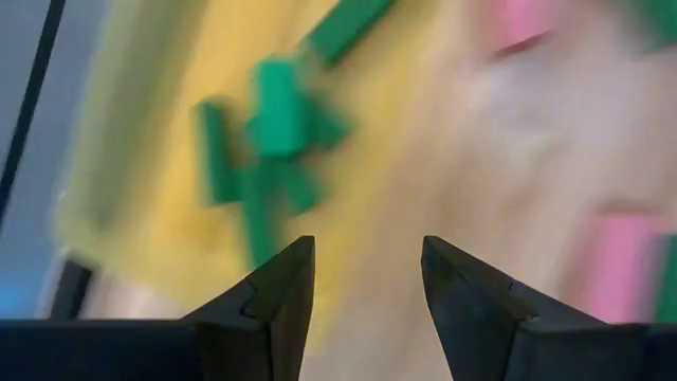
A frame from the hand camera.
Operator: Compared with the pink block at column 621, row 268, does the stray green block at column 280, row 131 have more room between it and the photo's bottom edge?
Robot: yes
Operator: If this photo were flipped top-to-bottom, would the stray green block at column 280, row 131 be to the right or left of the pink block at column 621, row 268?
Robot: left
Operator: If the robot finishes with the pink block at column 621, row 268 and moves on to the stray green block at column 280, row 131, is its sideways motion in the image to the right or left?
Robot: left
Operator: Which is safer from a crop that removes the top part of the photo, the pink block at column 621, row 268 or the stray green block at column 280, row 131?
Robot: the pink block
